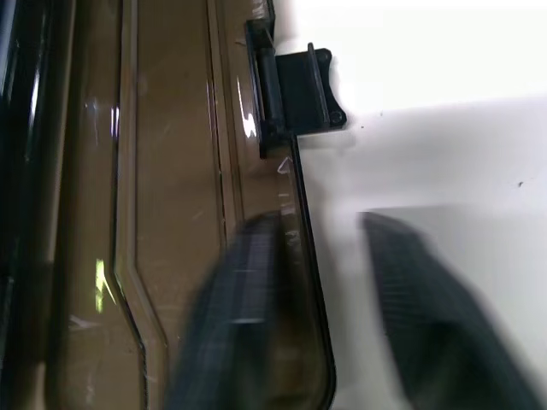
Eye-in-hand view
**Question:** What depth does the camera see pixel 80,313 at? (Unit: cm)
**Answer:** 9.2

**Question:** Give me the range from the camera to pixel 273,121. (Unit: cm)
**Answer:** 10.4

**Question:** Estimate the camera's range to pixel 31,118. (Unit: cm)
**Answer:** 10.6

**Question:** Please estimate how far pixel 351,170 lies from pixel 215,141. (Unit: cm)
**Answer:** 4.7

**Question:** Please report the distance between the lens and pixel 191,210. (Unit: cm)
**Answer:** 10.1

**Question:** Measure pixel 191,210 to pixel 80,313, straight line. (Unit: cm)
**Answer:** 4.1

